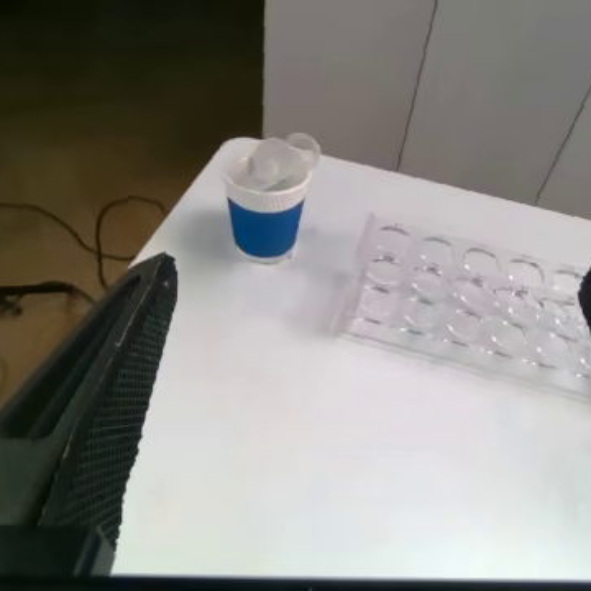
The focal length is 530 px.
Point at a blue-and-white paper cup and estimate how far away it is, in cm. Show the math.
Location: (263, 210)
Edges: (229, 205), (300, 219)
Size in the image = sqrt((300 - 229)**2 + (219 - 205)**2) = 72 px
Real size ~ 6.2 cm
Distance from the camera = focal length * real size / size in the image = 530 * 6.2 / 72 = 45.6 cm
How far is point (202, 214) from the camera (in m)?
0.541
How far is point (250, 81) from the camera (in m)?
2.230
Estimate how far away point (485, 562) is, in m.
0.342
